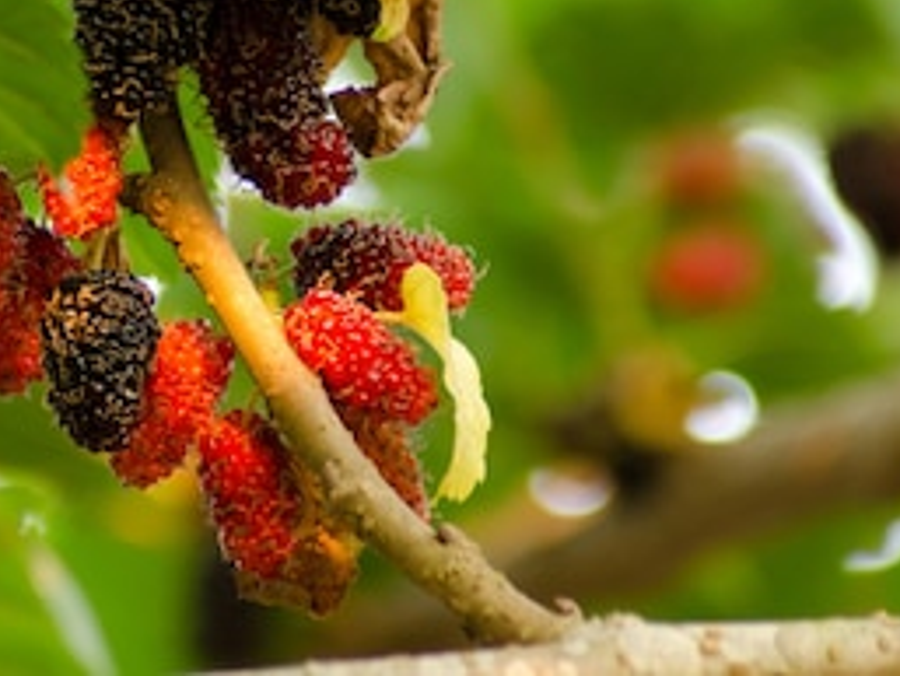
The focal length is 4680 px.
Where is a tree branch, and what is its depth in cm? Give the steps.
Location: (320, 418)
Edge pixels: (145, 124), (495, 642)
Size in the image = sqrt((495 - 145)^2 + (642 - 124)^2) = 625 px
Actual size: about 6.3 cm
Depth = focal length * actual size / size in the image = 4680 * 6.3 / 625 = 47.2 cm
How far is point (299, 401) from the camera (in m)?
0.470
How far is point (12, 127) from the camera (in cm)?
46.3
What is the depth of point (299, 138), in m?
0.481
